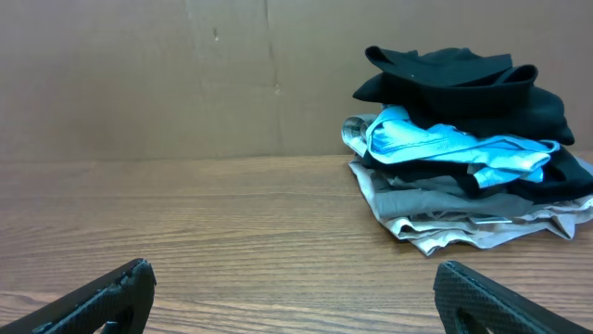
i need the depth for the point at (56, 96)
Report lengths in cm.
approx. 64.1 cm
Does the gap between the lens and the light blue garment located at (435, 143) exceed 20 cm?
yes
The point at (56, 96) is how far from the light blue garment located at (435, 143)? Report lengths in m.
approx. 0.749 m
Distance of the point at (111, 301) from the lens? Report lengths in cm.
approx. 7.4 cm
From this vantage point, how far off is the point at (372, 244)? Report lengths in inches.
approx. 14.8 in
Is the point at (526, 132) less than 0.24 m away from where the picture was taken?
no
